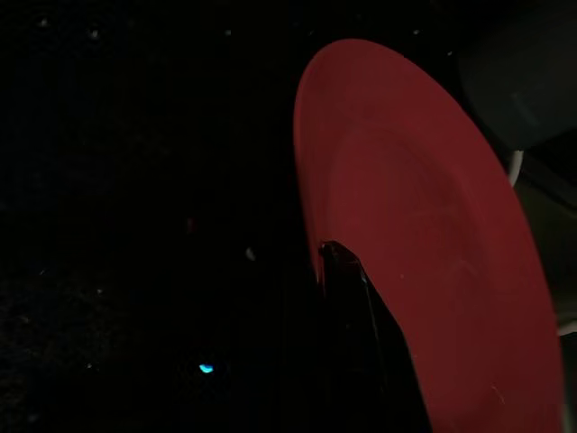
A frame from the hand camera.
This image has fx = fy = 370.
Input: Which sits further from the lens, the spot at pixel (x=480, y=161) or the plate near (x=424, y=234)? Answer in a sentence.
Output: Between the plate near (x=424, y=234) and the spot at pixel (x=480, y=161), the one lying at greater depth is the spot at pixel (x=480, y=161).
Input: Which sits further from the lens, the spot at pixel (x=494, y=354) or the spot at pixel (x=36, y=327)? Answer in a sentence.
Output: Between the spot at pixel (x=36, y=327) and the spot at pixel (x=494, y=354), the one lying at greater depth is the spot at pixel (x=494, y=354).
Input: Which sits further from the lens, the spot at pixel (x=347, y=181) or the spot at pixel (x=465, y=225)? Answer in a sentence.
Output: Between the spot at pixel (x=465, y=225) and the spot at pixel (x=347, y=181), the one lying at greater depth is the spot at pixel (x=465, y=225).
